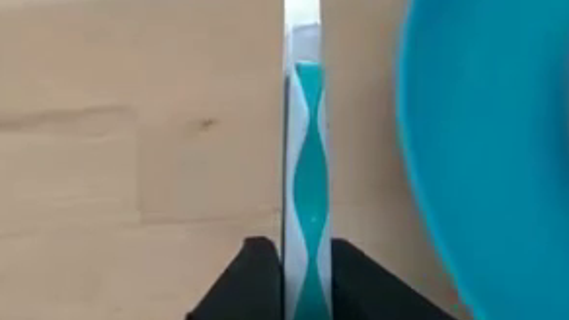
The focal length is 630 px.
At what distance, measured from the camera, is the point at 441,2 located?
23.0 cm

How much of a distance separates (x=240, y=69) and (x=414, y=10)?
6.8 cm

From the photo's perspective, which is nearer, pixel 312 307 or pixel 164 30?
pixel 312 307

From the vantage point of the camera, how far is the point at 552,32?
0.807 ft

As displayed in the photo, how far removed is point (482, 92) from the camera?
0.765 feet

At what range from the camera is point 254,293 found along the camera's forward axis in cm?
8.2

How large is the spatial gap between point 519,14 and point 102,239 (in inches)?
6.93

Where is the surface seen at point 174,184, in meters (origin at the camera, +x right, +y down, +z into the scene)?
(-0.040, 0.009, 0.228)

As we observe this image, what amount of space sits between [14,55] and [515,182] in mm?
194

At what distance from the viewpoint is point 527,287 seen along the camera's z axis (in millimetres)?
200

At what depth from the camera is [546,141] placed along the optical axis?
0.231 meters

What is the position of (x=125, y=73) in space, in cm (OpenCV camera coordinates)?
(-6.2, -3.4, 24.3)

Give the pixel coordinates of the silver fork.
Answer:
[299, 40]

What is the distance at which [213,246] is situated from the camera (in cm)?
22.0

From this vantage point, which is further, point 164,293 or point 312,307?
point 164,293

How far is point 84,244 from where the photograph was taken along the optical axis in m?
0.218

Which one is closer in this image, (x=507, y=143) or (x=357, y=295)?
(x=357, y=295)

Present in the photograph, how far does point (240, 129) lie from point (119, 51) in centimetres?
5.9
